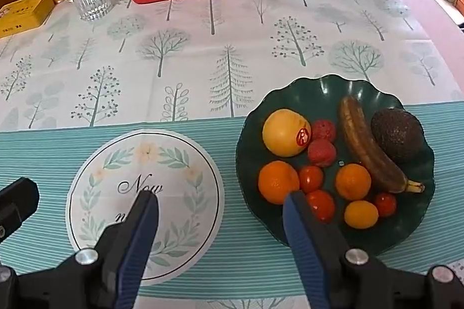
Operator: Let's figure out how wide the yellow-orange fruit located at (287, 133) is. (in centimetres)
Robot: It measures about 5.4 cm.
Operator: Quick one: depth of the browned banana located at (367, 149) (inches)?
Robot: The browned banana located at (367, 149) sits about 12.2 in away.
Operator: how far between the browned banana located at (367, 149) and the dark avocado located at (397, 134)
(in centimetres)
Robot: Roughly 4.0 cm.
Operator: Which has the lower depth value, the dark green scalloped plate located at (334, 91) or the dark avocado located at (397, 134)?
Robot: The dark avocado is the nearer one.
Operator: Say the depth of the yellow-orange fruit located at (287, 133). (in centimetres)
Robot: Around 32.8 cm.
